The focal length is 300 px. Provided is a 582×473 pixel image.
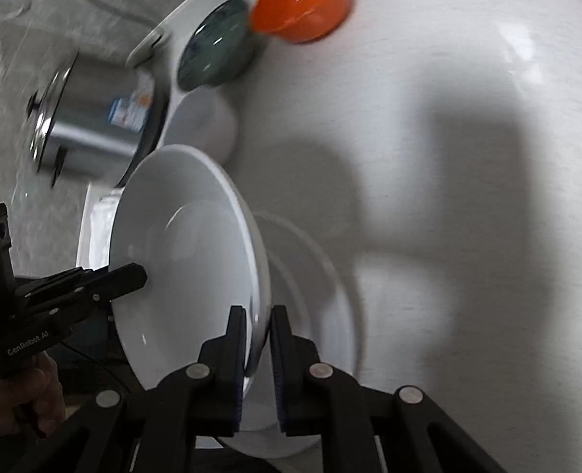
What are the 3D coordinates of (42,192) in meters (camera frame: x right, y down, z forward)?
(-0.530, -0.098, 0.460)

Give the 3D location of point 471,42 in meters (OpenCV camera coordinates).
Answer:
(0.141, -0.143, 0.153)

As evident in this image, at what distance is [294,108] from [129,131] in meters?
0.279

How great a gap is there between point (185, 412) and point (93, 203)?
2.101ft

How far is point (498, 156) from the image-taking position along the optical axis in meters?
0.144

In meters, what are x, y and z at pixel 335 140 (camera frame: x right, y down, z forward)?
(0.036, -0.075, 0.222)

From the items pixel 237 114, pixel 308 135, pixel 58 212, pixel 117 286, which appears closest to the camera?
pixel 117 286

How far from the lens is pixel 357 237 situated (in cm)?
20.1

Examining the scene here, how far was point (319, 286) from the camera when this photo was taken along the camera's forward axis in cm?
21.4

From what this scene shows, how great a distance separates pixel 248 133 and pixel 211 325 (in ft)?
0.671

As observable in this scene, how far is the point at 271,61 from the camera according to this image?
284mm

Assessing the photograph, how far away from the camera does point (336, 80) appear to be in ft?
0.752

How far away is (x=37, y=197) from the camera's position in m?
0.452

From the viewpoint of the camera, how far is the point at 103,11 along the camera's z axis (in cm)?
35.2

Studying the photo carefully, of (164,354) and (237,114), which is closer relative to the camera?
(164,354)

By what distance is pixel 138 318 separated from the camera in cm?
18.3

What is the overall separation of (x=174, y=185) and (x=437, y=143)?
0.553ft

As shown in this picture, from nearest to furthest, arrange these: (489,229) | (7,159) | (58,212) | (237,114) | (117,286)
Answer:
1. (489,229)
2. (117,286)
3. (237,114)
4. (7,159)
5. (58,212)

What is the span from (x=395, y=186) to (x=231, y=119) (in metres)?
0.176

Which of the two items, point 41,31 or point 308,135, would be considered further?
point 41,31

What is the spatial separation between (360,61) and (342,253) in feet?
0.533

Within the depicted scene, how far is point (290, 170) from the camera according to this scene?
0.247 metres

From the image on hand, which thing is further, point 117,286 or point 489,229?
point 117,286
